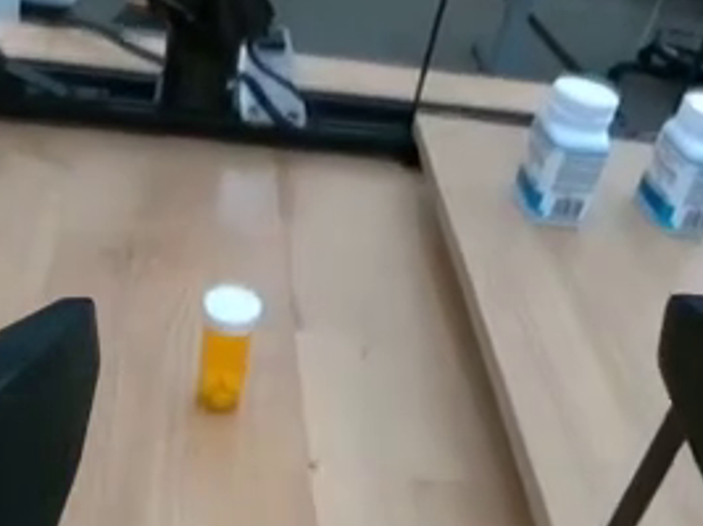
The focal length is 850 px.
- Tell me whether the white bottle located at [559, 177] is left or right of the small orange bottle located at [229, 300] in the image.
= right
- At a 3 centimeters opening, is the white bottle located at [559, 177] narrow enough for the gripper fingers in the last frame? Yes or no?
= No.
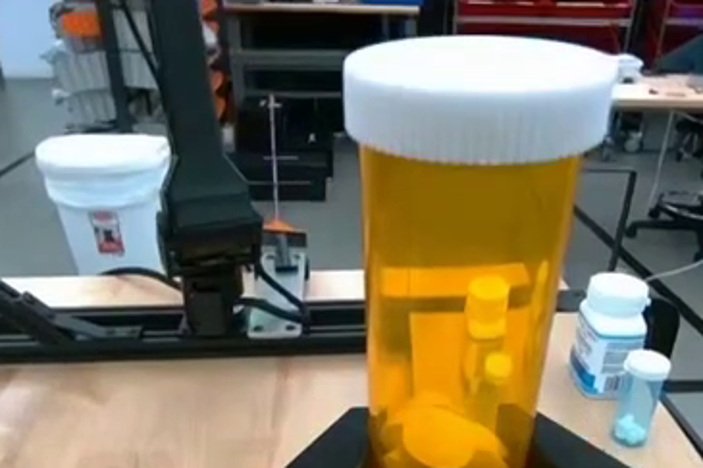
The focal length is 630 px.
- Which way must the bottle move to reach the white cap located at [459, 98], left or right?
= left
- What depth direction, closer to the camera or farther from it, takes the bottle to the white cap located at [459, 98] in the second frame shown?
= closer
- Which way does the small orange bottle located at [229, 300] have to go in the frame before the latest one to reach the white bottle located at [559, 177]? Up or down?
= up
